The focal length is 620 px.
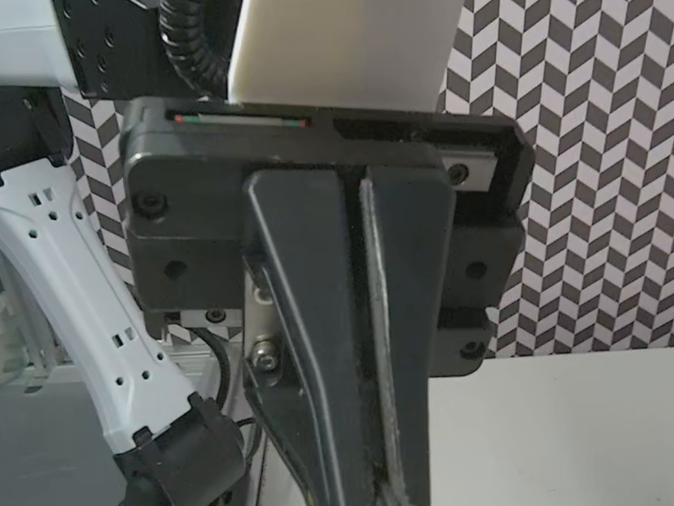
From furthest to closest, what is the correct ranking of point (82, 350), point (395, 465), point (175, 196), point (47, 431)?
point (47, 431)
point (82, 350)
point (175, 196)
point (395, 465)

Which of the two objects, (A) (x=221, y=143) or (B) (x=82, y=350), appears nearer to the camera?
(A) (x=221, y=143)

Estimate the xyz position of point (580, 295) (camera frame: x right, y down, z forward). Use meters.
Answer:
(0.306, 0.055, 0.764)

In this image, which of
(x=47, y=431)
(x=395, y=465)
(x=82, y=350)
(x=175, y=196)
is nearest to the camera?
(x=395, y=465)

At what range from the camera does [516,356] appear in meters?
0.737

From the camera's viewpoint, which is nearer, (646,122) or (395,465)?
(395,465)

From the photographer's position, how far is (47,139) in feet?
1.433

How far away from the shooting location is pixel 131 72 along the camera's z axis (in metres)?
0.242

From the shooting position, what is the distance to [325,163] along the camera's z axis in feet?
0.450

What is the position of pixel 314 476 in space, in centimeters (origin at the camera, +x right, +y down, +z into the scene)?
(-0.4, 4.0, 11.0)

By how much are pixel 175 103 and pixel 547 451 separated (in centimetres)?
56.0

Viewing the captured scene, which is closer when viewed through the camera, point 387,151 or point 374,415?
point 374,415

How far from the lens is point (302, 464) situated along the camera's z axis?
0.428 ft

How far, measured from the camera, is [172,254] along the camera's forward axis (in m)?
0.155

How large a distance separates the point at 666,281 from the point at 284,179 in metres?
0.749

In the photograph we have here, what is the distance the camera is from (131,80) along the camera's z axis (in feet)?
0.800

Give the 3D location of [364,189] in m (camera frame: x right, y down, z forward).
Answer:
(0.007, -0.012, 0.135)

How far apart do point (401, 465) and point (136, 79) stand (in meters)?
0.187

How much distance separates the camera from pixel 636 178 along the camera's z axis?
2.298ft

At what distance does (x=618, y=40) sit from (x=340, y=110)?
58.7 centimetres

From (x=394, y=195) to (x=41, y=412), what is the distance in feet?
2.227

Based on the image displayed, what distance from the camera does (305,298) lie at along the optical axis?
0.392 ft

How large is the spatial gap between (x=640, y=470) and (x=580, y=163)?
31.4cm
